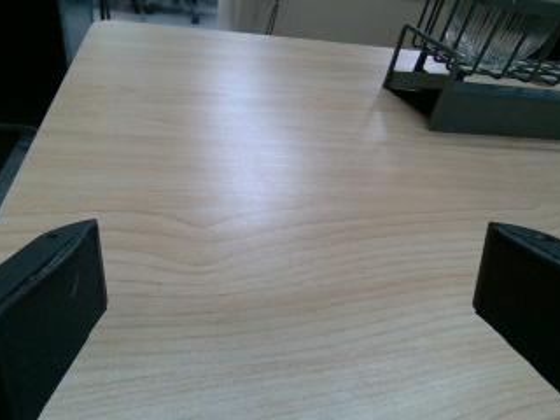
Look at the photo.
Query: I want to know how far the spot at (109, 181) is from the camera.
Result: Roughly 8 inches
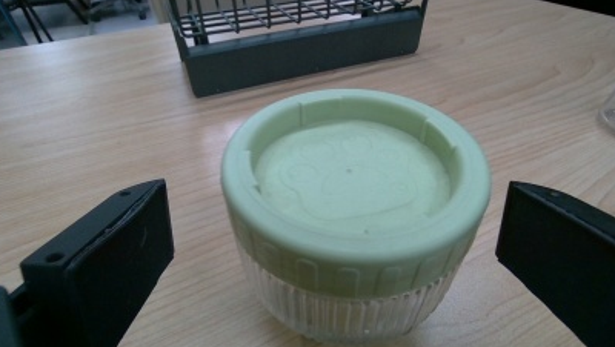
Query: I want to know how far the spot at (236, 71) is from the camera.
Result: Roughly 11 inches
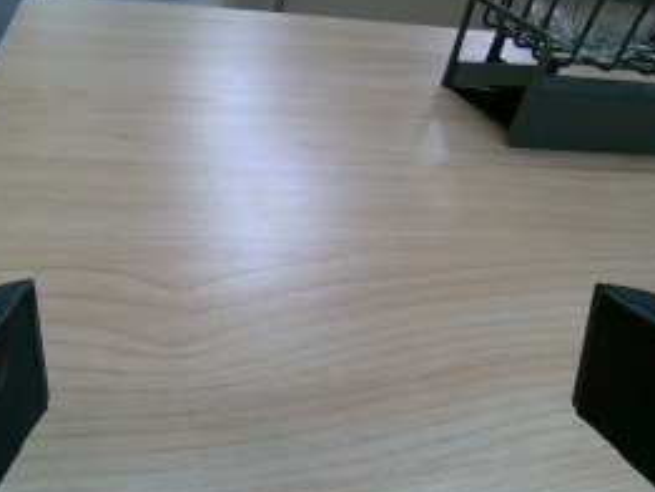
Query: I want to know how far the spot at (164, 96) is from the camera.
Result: Roughly 12 inches
